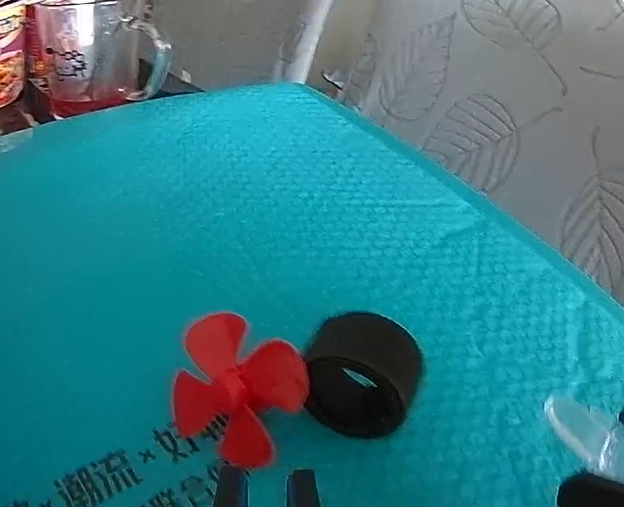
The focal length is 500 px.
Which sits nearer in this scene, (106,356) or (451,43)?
(106,356)

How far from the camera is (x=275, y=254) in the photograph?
0.824ft

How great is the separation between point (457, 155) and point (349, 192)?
0.20m

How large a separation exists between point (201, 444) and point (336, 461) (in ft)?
0.16

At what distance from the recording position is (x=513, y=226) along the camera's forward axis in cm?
30.2

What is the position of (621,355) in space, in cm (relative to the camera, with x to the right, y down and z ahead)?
(17.0, 4.6, 23.2)

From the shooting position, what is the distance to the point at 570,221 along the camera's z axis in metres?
0.41

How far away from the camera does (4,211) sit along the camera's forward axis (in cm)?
25.1

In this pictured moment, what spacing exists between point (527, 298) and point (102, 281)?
0.715ft

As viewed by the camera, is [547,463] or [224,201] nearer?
[547,463]

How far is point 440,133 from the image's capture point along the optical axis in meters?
0.47

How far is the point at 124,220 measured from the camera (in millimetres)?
255

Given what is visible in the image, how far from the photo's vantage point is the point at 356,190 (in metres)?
0.31

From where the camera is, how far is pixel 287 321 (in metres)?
0.22

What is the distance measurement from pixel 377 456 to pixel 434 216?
168mm

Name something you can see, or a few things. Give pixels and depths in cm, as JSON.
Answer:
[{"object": "teal worktop", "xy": [264, 209], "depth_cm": 27.9}, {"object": "red propeller", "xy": [240, 386], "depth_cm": 15.6}]

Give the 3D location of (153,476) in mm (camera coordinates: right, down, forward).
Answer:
(-53, 74, 149)

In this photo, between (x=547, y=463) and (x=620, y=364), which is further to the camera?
(x=620, y=364)
